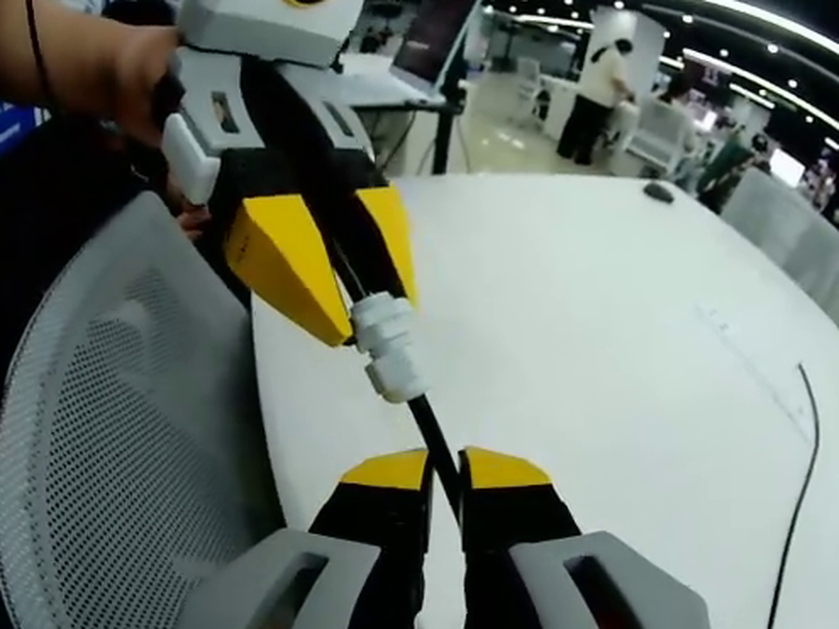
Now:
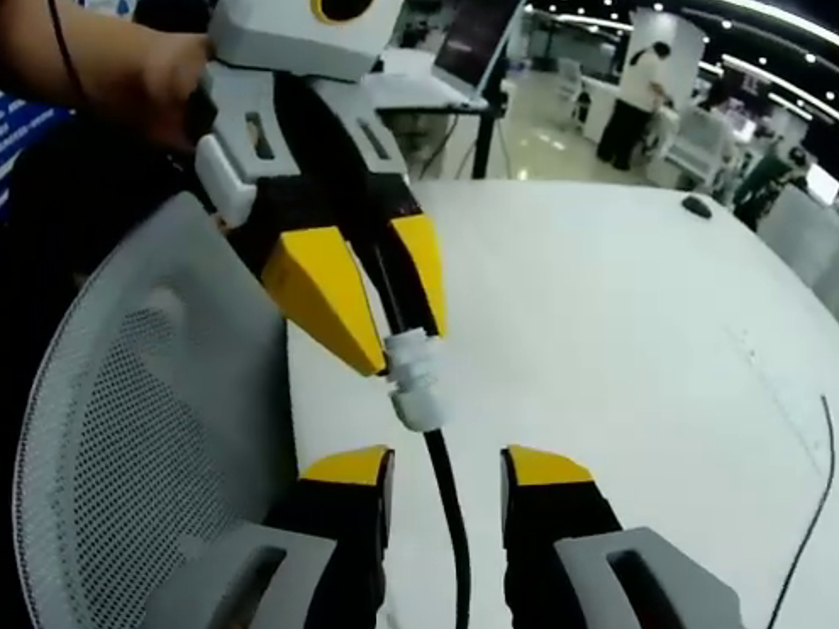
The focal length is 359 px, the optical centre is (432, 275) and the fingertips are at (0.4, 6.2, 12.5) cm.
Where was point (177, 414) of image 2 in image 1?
[148, 421]
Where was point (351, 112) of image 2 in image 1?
[316, 94]
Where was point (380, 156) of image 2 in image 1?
[344, 133]
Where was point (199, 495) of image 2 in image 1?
[175, 506]
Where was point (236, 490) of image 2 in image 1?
[213, 502]
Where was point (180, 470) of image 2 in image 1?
[155, 479]
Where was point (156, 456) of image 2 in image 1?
[131, 465]
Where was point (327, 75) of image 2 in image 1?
[293, 59]
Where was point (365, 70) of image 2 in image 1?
[329, 58]
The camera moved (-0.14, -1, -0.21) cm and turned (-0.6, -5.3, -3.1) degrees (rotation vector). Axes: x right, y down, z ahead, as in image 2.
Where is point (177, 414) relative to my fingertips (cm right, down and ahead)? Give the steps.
In image 1: (148, 421)
Lens distortion: noticeable, but triangulation still works here
With the camera's turn undone = (148, 421) rotated by (0.6, 5.3, 3.1) degrees = (193, 394)
Disparity in y = 394 − 414 = -20 px
Pixels from centre = 394 − 275 = 119 px
Depth = (focal length × move down − pixels from centre × move ahead) / disparity = (359 × (-1) − 119 × (-0.21)) / (-20) = (-359 − (-24.99)) / (-20) = -334.01 / (-20) = 16.7 cm
Right of the camera ≈ -15.7 cm
Down from the camera ≈ 8.6 cm
Offset = (right, down, depth) − fingertips = (-15.7, 8.6, 16.7) − (0.4, 6.2, 12.5) = (-16.1, 2.4, 4.2) cm
Between the fingers? no
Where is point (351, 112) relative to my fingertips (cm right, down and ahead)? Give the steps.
In image 1: (316, 94)
Lens distortion: too large to triangulate
Depth by eye ≈ 14.6 cm
Right of the camera ≈ -3.6 cm
Down from the camera ≈ -7.3 cm
Offset = (right, down, depth) − fingertips = (-3.6, -7.3, 14.6) − (0.4, 6.2, 12.5) = (-4.0, -13.5, 2.1) cm
Between the fingers? no
